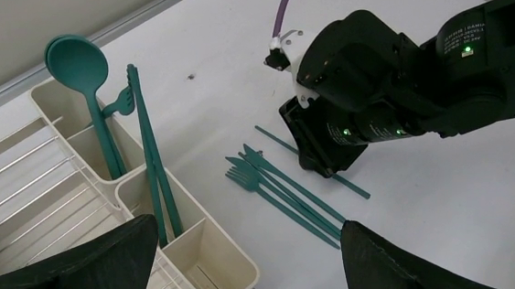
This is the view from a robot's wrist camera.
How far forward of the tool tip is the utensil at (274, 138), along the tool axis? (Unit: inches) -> The utensil at (274, 138) is 11.7 in ahead.
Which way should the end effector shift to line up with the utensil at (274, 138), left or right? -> The answer is right.
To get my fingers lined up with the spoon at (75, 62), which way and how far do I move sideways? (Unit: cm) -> 13.8 cm left, roughly.
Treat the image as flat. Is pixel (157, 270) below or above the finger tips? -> Pixel (157, 270) appears below the finger tips in the image.
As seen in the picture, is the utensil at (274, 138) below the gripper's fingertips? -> No.
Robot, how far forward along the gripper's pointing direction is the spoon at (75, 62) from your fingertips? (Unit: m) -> That'd be 0.163 m.
